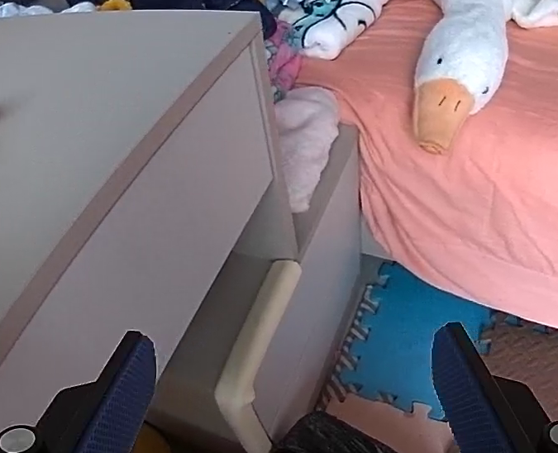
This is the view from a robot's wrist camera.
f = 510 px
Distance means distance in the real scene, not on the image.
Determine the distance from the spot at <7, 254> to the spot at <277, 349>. The distance is about 414 mm.
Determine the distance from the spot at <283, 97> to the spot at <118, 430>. The distance is about 701 mm.
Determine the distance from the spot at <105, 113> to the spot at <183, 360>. The distance is about 330 mm.
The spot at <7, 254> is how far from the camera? The depth is 247 mm.
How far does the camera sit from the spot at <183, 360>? 561 mm.
